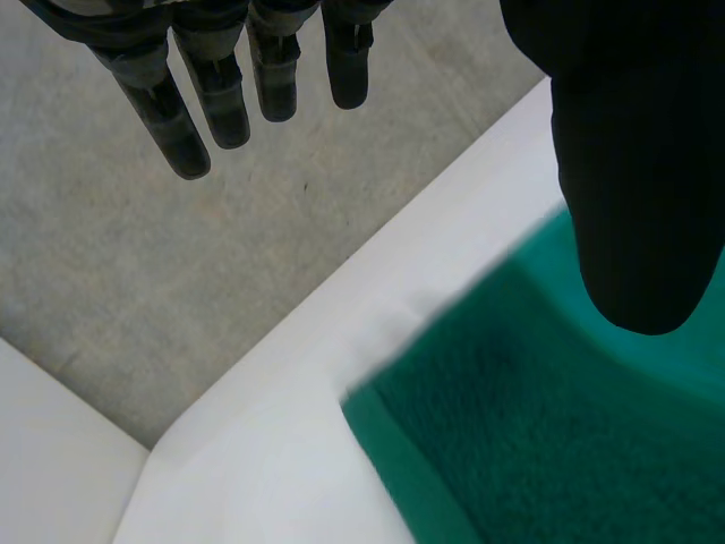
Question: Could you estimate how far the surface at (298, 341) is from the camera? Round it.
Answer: The surface at (298, 341) sits about 46 cm away.

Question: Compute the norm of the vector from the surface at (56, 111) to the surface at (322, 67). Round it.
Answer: Looks like 29 cm.

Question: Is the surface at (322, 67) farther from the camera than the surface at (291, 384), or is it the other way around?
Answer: That would be the surface at (322, 67).

